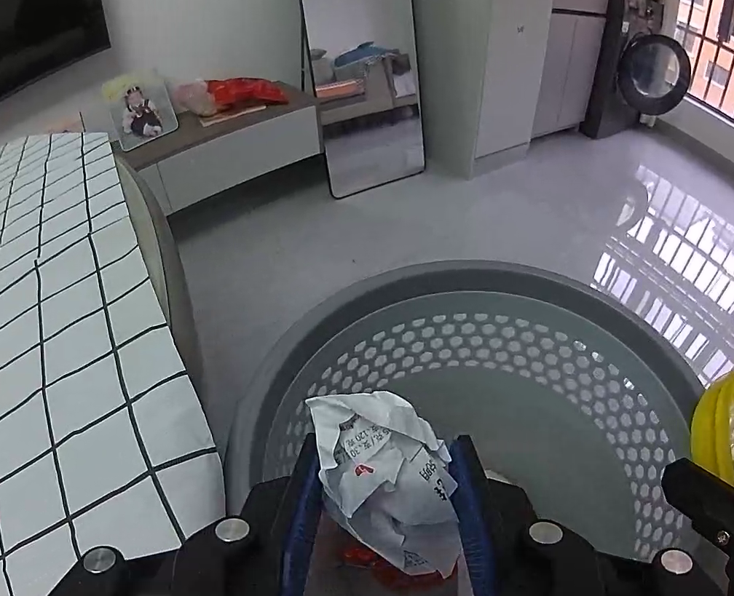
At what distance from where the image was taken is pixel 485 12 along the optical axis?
3.930ft

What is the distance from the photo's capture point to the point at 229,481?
0.568 feet

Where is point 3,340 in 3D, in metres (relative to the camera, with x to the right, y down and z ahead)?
(-0.227, 0.021, 0.209)

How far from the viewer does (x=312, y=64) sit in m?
1.29

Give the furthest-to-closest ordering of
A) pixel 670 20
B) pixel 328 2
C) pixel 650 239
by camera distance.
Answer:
pixel 670 20
pixel 650 239
pixel 328 2

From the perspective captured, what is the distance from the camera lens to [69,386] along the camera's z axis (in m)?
0.18

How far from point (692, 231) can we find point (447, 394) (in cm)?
175.8

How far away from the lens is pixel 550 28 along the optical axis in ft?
4.72

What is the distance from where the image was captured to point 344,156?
4.969 feet

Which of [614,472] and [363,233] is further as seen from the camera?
[363,233]

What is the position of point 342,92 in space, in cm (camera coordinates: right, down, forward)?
(-8.7, -69.6, 139.5)

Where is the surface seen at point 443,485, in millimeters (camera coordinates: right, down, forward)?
(18, 44, 99)

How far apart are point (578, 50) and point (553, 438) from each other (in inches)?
76.19

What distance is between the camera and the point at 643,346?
233mm

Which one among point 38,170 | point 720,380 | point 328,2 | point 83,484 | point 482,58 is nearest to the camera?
point 720,380

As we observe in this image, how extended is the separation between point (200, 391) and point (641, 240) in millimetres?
1659

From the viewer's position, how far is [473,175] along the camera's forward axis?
1.65 meters

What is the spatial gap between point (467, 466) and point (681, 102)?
2.86 m

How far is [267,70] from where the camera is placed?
1.37 metres

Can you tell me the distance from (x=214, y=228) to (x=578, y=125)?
1.78 m

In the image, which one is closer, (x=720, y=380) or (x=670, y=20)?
(x=720, y=380)

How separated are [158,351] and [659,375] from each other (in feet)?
0.91

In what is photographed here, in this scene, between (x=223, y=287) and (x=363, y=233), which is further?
(x=363, y=233)
